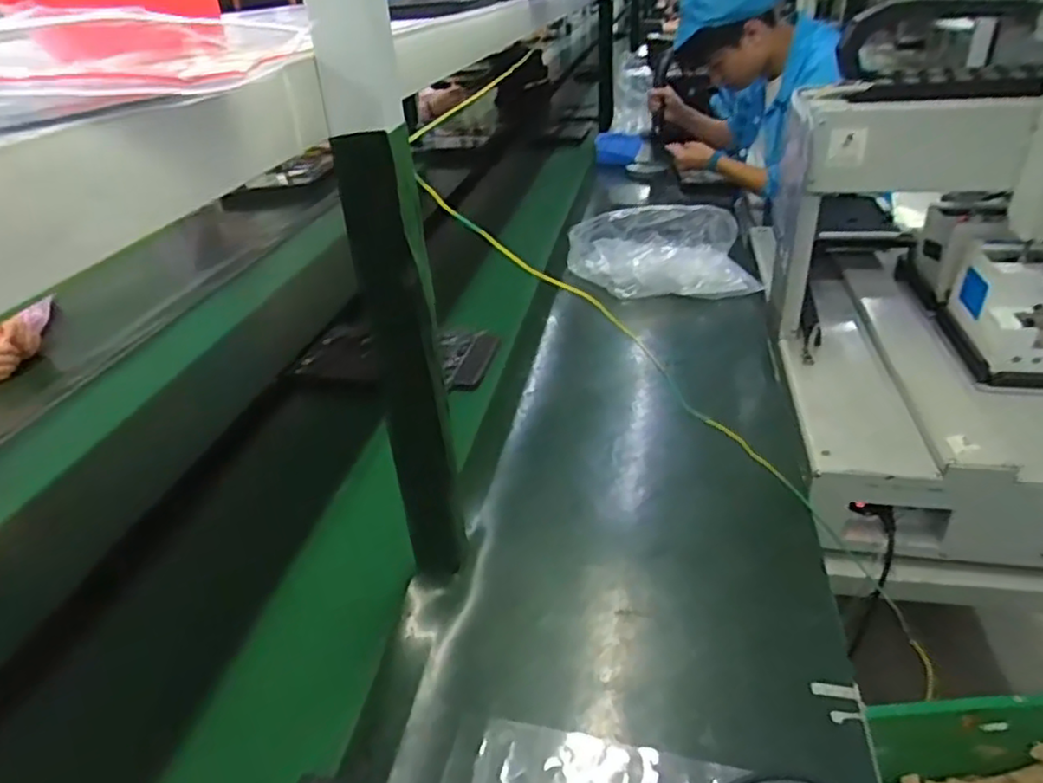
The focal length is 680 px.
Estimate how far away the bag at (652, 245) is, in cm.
114.8
